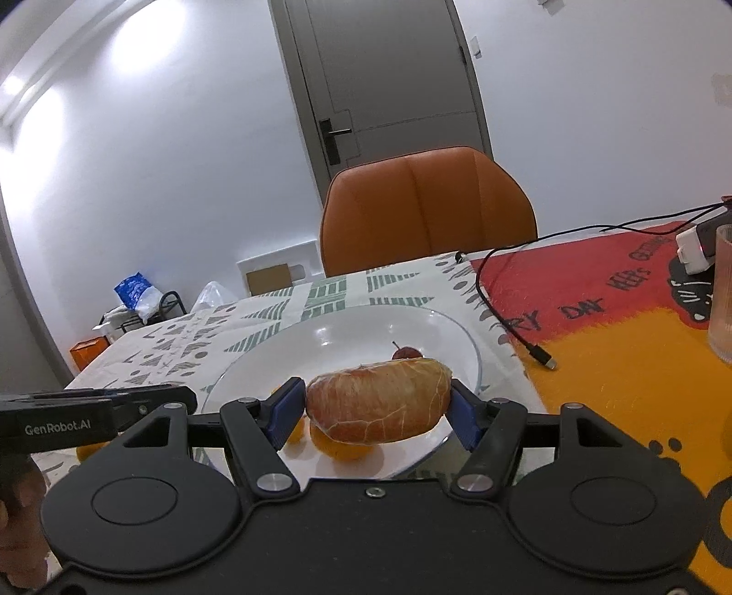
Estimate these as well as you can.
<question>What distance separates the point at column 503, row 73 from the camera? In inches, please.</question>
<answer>Looks like 42.6 in.</answer>
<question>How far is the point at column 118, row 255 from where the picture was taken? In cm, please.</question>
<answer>That's 168.1 cm.</answer>
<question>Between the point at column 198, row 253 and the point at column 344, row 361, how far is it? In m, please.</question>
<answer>I get 1.746 m.</answer>
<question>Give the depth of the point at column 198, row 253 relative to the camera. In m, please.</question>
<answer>Somewhere near 1.718 m.</answer>
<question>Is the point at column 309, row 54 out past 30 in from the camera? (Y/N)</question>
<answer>Y</answer>
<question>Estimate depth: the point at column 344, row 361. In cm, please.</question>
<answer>It's 30.1 cm away.</answer>
